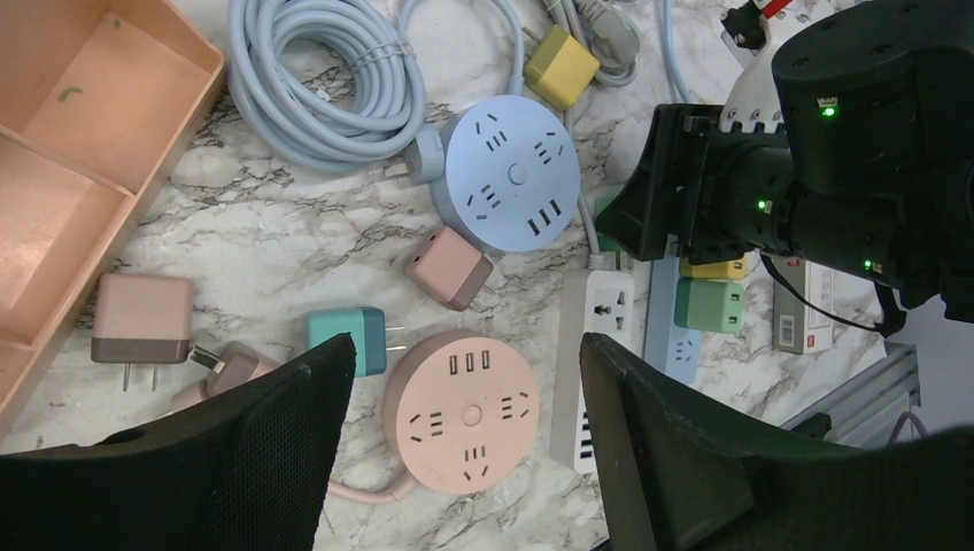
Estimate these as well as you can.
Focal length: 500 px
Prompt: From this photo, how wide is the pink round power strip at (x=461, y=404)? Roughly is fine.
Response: approx. 104 mm

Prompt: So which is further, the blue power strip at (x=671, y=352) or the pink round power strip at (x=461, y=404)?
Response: the blue power strip

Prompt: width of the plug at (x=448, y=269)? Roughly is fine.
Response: approx. 48 mm

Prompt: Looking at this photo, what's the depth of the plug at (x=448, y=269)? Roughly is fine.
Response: approx. 325 mm

